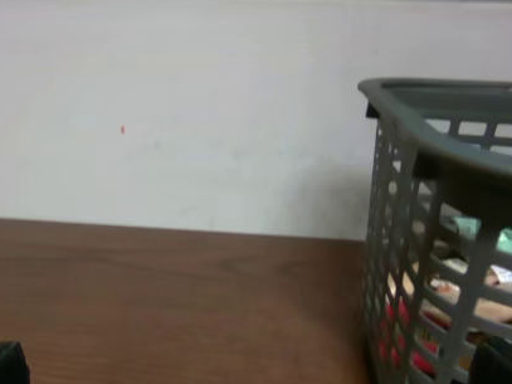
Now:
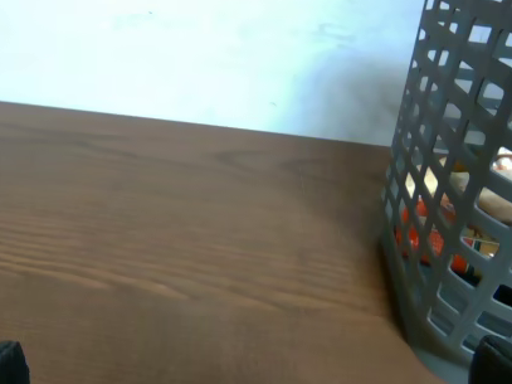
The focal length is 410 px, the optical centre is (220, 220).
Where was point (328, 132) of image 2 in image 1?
[318, 232]
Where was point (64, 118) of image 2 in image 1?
[85, 234]
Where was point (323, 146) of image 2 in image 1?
[314, 246]
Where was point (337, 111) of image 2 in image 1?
[323, 214]
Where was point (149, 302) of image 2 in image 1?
out of view
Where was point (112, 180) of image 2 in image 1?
[129, 295]
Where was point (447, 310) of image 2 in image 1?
out of view
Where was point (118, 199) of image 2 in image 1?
[135, 314]
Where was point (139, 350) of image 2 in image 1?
out of view
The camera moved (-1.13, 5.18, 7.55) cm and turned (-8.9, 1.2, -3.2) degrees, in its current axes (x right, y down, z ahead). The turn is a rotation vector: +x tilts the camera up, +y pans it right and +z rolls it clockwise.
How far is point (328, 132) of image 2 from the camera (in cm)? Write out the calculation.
Same point in image 1: (318, 232)
Lens distortion: small
Corrected for the turn = (318, 232) rotated by (8.9, -1.2, 3.2) degrees = (311, 173)
Shift in y = 173 - 132 = 41 px
Pixels from centre = 173 - 220 = -47 px
Depth = (focal length · move down - pixels from centre · move ahead) / shift = (410 · 5.18 - (-47) · 7.55) / 41 = (2123.8 - (-354.85)) / 41 = 2478.65 / 41 = 60.5 cm
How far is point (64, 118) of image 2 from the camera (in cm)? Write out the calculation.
Same point in image 1: (85, 234)
Lens distortion: small
Corrected for the turn = (85, 234) rotated by (8.9, -1.2, 3.2) degrees = (75, 162)
Shift in y = 162 - 118 = 44 px
Pixels from centre = 162 - 220 = -58 px
Depth = (focal length · move down - pixels from centre · move ahead) / shift = (410 · 5.18 - (-58) · 7.55) / 44 = (2123.8 - (-437.9)) / 44 = 2561.7 / 44 = 58.2 cm
